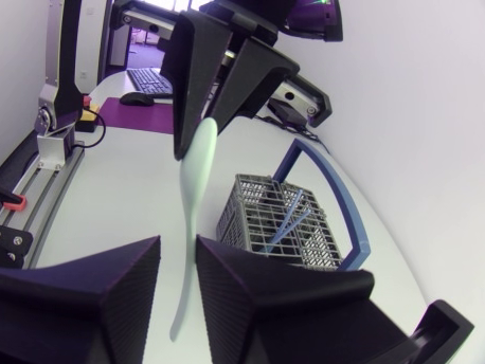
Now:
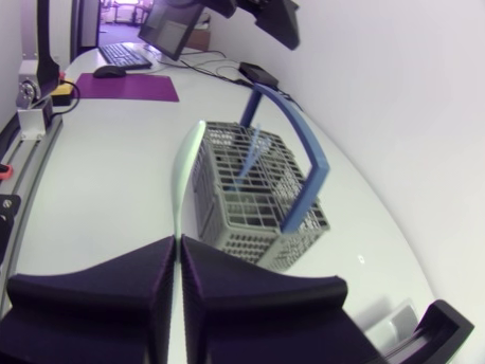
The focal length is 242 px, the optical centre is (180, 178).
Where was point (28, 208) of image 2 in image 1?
[40, 245]
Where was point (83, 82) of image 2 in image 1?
[108, 108]
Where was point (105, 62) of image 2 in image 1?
[133, 88]
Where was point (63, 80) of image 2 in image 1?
[87, 107]
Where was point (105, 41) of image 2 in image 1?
[134, 63]
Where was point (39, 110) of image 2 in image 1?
[59, 139]
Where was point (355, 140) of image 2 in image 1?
[380, 188]
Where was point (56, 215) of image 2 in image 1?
[70, 256]
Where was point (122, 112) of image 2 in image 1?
[147, 146]
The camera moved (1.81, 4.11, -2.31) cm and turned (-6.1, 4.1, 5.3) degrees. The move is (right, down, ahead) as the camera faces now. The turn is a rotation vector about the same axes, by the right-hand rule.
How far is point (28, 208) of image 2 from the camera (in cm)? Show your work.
Match in image 1: (40, 245)
Lens distortion: too large to triangulate
Depth by eye: about 33.2 cm
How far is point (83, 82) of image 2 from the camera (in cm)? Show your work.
Match in image 1: (108, 108)
Lens distortion: too large to triangulate
Depth by eye: about 75.6 cm
